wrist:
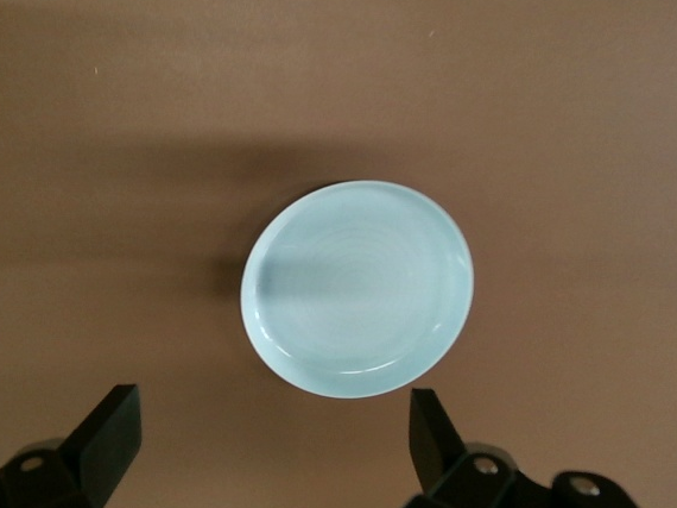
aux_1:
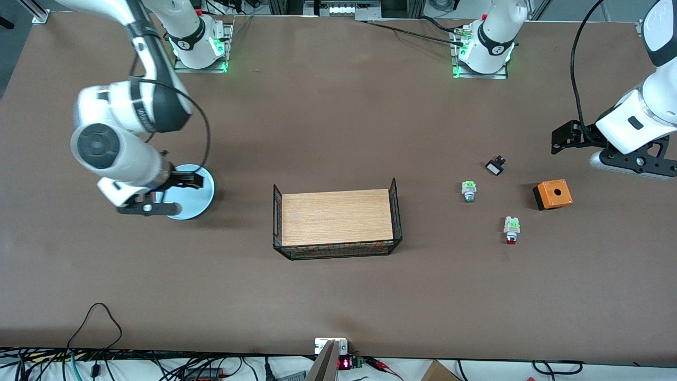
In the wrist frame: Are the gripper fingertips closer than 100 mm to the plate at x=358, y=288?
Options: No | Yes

No

